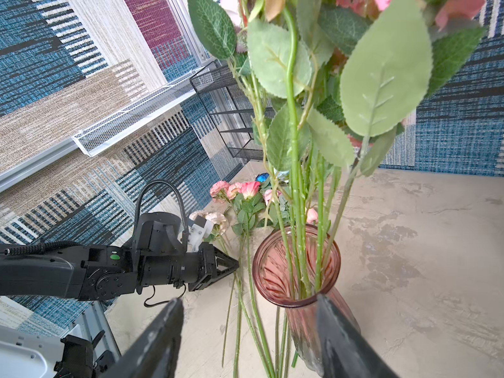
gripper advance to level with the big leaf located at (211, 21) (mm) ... 143
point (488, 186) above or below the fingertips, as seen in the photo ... above
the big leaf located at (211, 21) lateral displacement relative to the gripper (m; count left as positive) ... 0.032
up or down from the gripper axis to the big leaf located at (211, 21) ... up
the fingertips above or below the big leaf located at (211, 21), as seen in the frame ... below
